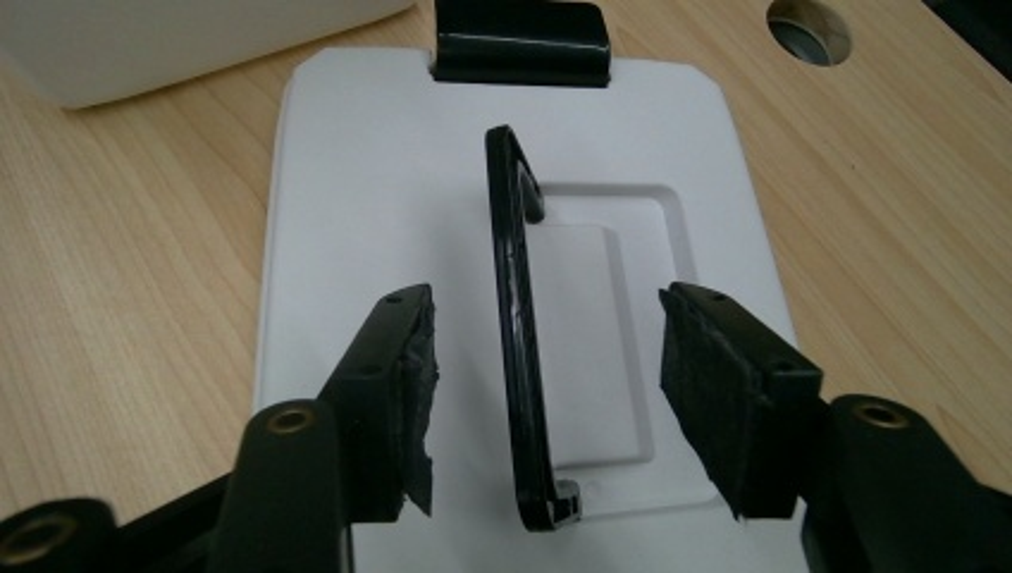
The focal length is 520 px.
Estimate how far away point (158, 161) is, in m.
0.196
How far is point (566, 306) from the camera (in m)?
0.173
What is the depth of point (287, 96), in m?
0.188
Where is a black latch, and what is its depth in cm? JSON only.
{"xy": [521, 41], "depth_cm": 19.1}
